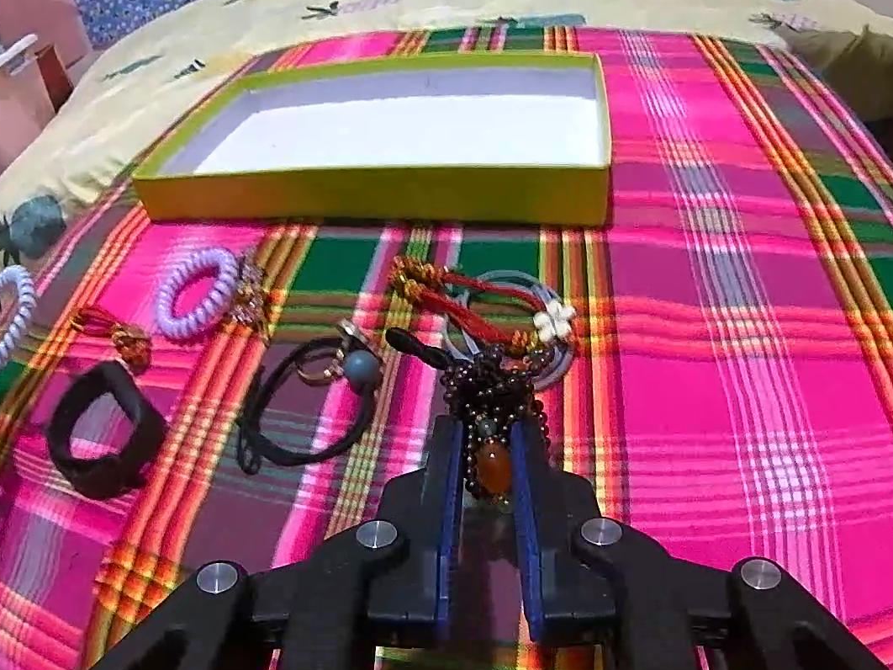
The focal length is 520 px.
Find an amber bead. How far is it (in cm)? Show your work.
Location: (492, 457)
Opposite edges: (492, 440), (492, 495)
Apparent size = 495 − 440 = 55 px
Real size ≈ 1.3 cm
Distance = focal length × real size / apparent size = 520 × 1.3 / 55 = 12.3 cm
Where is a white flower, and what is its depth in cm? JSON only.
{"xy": [552, 324], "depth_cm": 18.7}
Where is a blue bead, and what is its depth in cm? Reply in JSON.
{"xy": [361, 366], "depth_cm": 18.2}
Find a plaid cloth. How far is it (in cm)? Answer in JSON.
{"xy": [790, 381], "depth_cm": 17.0}
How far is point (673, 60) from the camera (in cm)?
38.3
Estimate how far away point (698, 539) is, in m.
0.14
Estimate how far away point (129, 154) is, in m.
0.53
